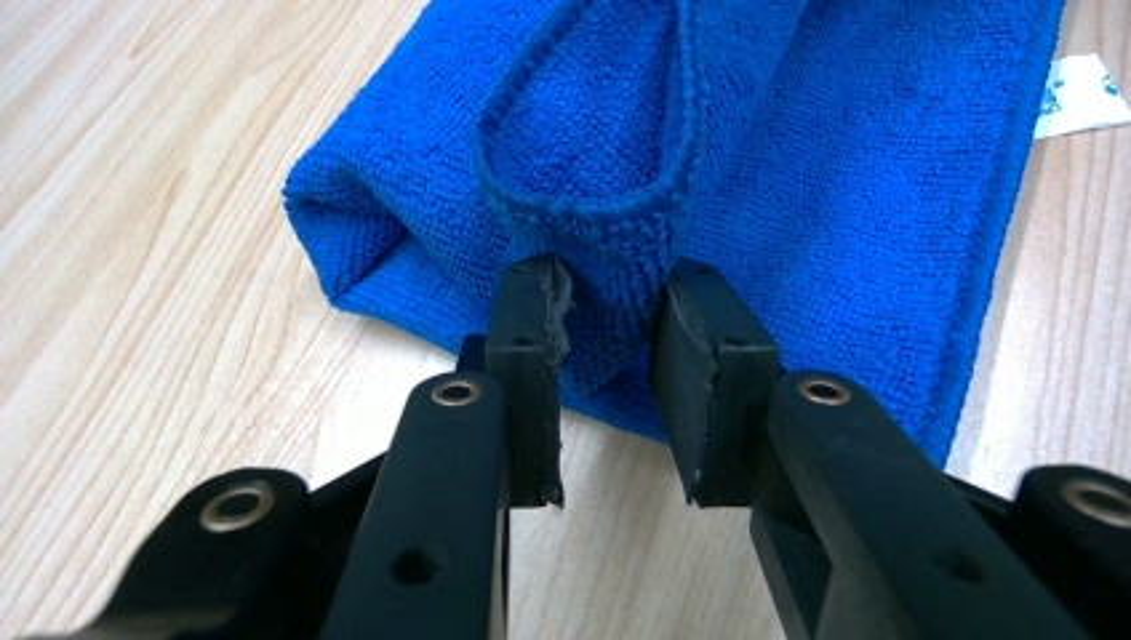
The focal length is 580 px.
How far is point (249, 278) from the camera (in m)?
0.165
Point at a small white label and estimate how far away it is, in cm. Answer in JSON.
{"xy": [1081, 105], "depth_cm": 13.4}
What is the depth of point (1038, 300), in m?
0.120
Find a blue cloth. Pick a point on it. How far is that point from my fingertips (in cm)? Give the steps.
Where the fingertips would meet: pixel (617, 330), depth ≈ 11.2 cm
Blue cloth: pixel (782, 140), depth ≈ 13.5 cm
Ahead = object depth - fingertip depth = 13.5 - 11.2 = 2.3 cm
Right of the fingertips ≈ 4.1 cm
Down from the fingertips ≈ -4.4 cm
Distance = √(ahead² + right² + down²) = √(2.3² + 4.1² + (-4.4)²) = 6.4 cm
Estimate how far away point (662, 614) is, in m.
0.111
